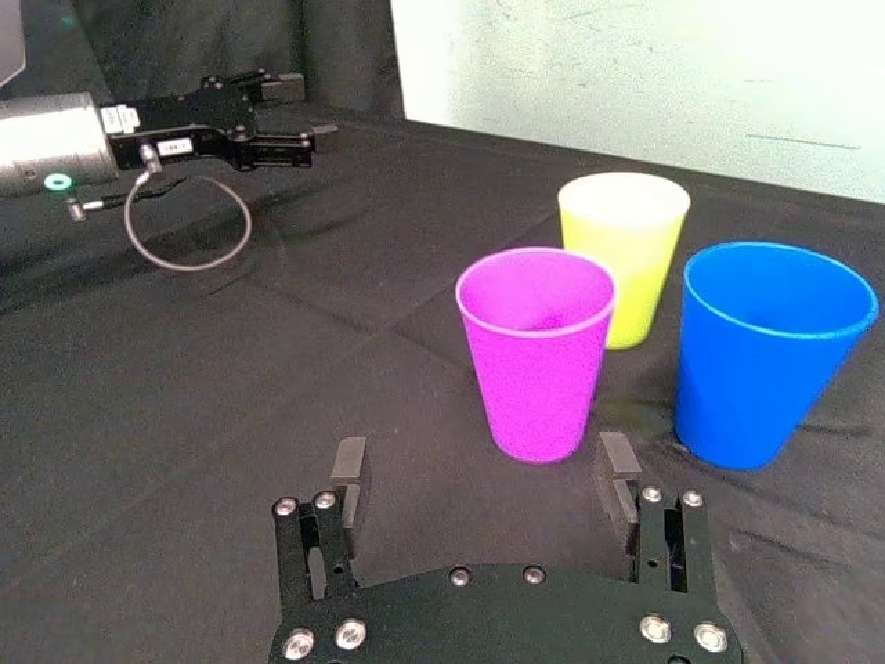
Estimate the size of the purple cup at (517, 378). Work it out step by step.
Real span ≈ 9.3 cm
Edges: (502, 449), (545, 248)
Span in pixels = √((545 − 502)² + (449 − 248)²) = 206 px
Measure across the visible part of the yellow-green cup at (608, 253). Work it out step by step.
Real span ≈ 5.5 cm
Edges: (563, 239), (667, 273)
Span in pixels = √((667 − 563)² + (273 − 239)²) = 109 px
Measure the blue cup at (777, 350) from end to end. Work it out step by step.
Real span ≈ 8.9 cm
Edges: (770, 459), (784, 246)
Span in pixels = √((784 − 770)² + (459 − 246)²) = 213 px
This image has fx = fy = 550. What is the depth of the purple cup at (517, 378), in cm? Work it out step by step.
Depth = focal length × real span / span in pixels = 550 × 9.3 / 206 = 24.8 cm
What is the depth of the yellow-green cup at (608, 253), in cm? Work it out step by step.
Depth = focal length × real span / span in pixels = 550 × 5.5 / 109 = 27.8 cm
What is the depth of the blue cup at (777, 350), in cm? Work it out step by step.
Depth = focal length × real span / span in pixels = 550 × 8.9 / 213 = 23.0 cm
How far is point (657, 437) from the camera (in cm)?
25.4
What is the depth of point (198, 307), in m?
0.387
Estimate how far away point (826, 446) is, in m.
0.240
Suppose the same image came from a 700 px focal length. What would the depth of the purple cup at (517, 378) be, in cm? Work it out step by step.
Depth = focal length × real span / span in pixels = 700 × 9.3 / 206 = 31.6 cm
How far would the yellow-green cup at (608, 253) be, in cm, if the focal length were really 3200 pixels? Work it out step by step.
Depth = focal length × real span / span in pixels = 3200 × 5.5 / 109 = 161.5 cm
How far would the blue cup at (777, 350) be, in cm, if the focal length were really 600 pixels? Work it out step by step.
Depth = focal length × real span / span in pixels = 600 × 8.9 / 213 = 25.1 cm
